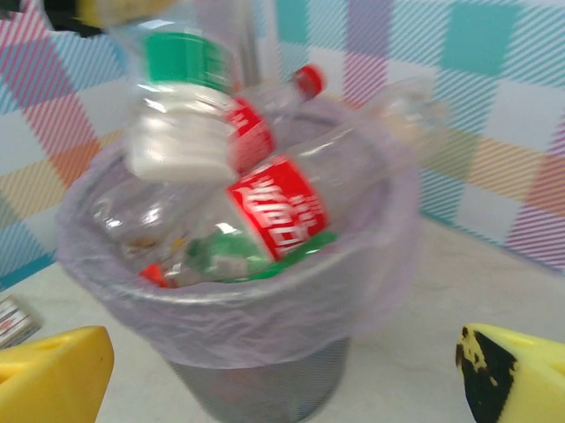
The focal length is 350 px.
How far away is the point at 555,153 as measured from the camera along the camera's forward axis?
1.541ft

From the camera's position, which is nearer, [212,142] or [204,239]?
[212,142]

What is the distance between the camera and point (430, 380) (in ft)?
1.37

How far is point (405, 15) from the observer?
0.52 meters

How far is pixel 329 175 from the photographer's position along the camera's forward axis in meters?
0.23

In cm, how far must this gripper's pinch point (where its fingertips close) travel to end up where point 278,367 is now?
21.8

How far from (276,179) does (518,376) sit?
165 mm

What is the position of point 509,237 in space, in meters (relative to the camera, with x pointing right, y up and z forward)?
(0.386, -0.041, 0.573)

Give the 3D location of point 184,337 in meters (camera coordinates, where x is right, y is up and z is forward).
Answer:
(-0.059, -0.078, 0.216)

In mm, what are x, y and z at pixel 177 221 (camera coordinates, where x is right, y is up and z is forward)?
(-85, -8, 292)

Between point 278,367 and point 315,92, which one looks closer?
point 278,367

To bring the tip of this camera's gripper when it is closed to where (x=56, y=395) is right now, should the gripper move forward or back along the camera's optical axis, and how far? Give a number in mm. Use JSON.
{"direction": "back", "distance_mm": 21}

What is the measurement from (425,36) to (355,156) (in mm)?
383

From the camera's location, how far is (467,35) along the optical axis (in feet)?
1.56

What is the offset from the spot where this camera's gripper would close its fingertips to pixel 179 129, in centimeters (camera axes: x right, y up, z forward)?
(-3.7, 6.5, 3.1)

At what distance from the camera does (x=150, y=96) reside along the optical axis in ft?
0.40

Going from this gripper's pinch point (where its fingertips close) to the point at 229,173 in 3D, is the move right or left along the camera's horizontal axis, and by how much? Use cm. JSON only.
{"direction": "left", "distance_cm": 2.1}

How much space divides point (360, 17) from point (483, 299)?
1.589 ft

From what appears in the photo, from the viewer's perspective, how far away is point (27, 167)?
0.58 meters

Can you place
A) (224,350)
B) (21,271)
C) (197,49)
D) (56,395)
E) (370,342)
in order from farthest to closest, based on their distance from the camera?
1. (21,271)
2. (370,342)
3. (224,350)
4. (197,49)
5. (56,395)

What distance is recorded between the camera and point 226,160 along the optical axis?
0.438 feet

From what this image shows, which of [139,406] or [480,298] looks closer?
[139,406]

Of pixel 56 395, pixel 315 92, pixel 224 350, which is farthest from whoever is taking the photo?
pixel 315 92

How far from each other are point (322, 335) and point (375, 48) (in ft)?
1.73

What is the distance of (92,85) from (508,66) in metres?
0.65

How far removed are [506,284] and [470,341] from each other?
52.1cm

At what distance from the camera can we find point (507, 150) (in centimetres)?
51.2
